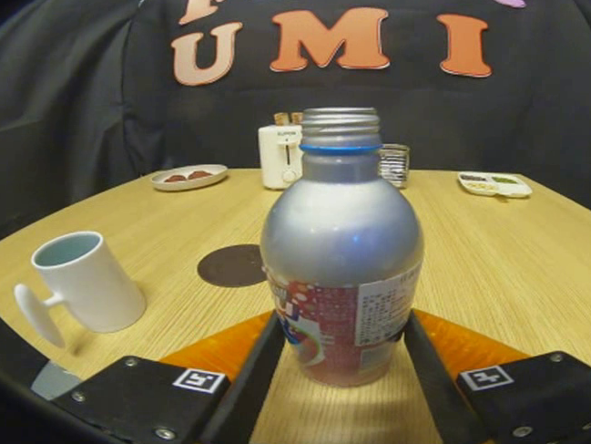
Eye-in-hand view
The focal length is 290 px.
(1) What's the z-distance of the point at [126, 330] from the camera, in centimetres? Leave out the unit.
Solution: 20.7
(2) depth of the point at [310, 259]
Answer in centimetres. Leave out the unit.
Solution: 10.1
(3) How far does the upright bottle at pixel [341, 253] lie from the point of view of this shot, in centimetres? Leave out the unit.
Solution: 9.7
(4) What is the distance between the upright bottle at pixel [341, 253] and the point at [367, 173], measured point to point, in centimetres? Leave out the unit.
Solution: 3.4
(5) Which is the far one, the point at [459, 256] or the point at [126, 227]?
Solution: point at [126, 227]
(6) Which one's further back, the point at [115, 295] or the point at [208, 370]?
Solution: point at [115, 295]
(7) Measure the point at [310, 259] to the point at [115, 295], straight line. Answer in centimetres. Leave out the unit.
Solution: 19.3
